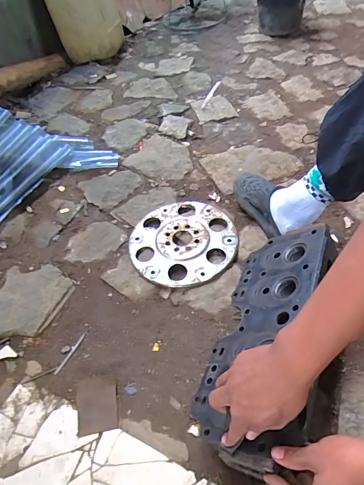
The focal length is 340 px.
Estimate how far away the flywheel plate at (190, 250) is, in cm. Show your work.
Edge pixels: (127, 244), (239, 244)
True span ≈ 28.0 cm
Span in pixels = 239 − 127 = 112 px
Distance from the camera = focal length × true span ÷ span in pixels = 340 × 28.0 ÷ 112 = 85.0 cm
